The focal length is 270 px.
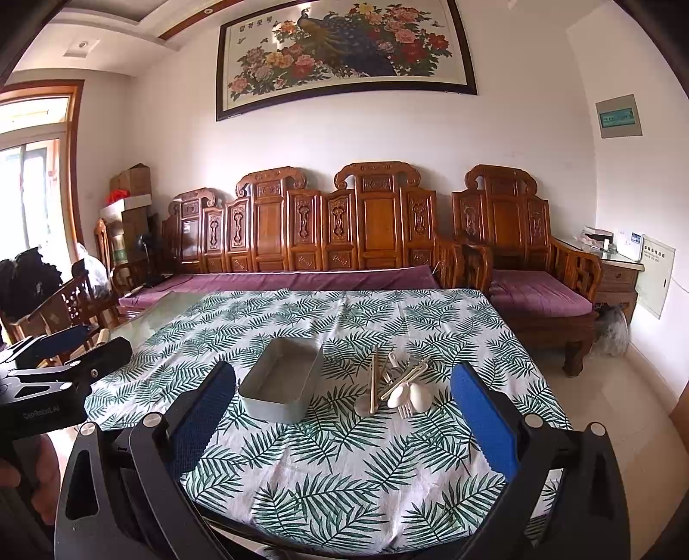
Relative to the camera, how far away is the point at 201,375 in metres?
0.54

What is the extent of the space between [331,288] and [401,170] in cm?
81.9

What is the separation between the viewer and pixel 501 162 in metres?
1.32

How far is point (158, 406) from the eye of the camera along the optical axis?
42.9 centimetres

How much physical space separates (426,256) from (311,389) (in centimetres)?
123.0

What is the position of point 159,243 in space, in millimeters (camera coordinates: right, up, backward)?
(-1528, 398, -1803)

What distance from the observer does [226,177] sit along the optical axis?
166.3cm

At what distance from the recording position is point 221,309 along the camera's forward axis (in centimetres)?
88.1

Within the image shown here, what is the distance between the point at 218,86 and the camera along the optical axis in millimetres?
1393

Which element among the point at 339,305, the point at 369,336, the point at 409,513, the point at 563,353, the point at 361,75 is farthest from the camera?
the point at 361,75

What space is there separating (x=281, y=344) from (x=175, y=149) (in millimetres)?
2060

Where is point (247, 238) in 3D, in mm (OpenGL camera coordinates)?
(-645, 358, -1689)

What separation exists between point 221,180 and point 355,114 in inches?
41.13

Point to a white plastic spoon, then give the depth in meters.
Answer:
[420, 398], 0.428 meters

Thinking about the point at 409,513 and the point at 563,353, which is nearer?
the point at 409,513

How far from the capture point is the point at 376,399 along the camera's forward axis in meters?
0.45

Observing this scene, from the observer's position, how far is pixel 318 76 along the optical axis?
1.30 metres

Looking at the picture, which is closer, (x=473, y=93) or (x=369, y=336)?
(x=369, y=336)
